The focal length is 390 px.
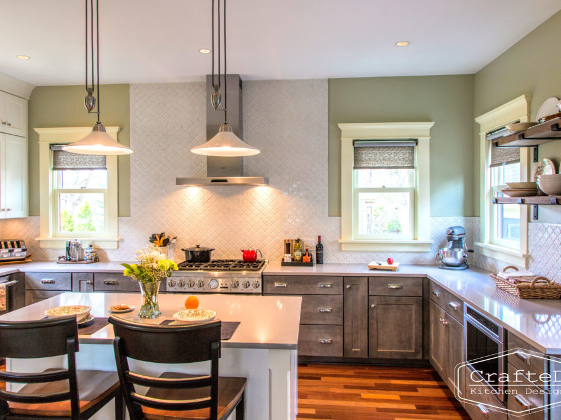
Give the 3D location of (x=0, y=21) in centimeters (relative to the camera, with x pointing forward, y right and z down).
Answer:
(298, -216, -145)

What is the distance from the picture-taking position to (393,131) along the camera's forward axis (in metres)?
4.36

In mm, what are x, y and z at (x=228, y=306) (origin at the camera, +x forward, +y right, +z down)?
(2595, -346, 638)

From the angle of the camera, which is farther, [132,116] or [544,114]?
[132,116]

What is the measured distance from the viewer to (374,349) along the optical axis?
3.88 m

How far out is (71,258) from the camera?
4.46 metres

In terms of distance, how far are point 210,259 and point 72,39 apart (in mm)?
2478

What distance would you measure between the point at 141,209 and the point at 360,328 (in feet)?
9.15

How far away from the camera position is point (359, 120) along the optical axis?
443 cm

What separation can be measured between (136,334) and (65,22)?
8.75ft

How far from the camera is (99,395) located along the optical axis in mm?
1871

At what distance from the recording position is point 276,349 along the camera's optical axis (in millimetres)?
1882

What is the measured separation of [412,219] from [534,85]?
175 centimetres

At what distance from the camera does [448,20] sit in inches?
120

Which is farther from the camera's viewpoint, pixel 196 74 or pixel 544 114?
pixel 196 74

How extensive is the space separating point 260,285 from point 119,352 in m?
2.34

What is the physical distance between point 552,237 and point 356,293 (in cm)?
167

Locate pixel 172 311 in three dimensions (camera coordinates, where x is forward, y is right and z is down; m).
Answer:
(2.42, -0.67, 0.63)

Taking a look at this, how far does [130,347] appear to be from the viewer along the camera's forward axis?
5.13 ft

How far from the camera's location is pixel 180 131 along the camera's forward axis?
4554 mm

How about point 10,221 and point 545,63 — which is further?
point 10,221
